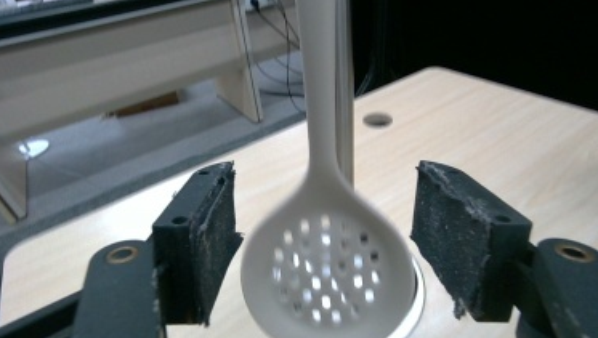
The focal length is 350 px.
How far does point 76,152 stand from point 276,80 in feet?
3.96

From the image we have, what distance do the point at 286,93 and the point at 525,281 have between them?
2.16m

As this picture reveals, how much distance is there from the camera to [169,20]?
1.41 meters

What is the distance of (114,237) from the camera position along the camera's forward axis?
42.8 cm

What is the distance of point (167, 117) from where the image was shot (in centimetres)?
205.1

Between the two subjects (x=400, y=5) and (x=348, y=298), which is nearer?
(x=348, y=298)

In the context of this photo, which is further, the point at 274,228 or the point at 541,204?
the point at 541,204

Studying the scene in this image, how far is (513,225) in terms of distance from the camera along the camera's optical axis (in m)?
0.07

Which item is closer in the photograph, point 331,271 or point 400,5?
point 331,271

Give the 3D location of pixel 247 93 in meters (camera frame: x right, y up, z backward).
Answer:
(-0.269, 0.394, -1.810)

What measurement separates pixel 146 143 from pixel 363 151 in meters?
1.59

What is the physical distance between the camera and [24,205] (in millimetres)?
1464

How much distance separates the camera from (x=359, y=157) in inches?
20.13

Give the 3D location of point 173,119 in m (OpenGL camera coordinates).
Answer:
(-0.734, 0.292, -2.031)

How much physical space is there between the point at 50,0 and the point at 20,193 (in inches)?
32.12

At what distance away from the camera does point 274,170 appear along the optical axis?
51.0cm

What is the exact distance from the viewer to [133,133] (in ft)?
6.33

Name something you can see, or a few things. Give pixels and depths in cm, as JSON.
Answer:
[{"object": "bowl", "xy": [327, 274], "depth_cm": 15.9}]
